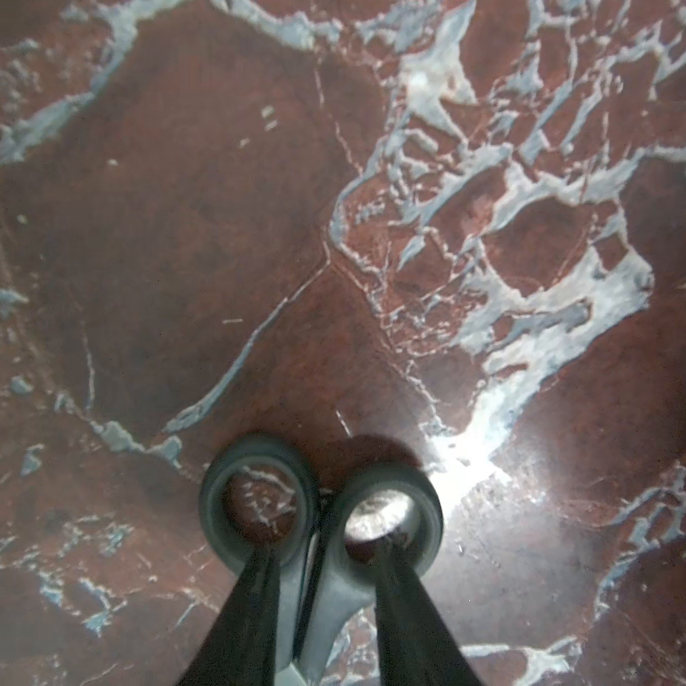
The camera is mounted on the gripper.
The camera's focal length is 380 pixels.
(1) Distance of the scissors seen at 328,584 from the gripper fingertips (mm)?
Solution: 12mm
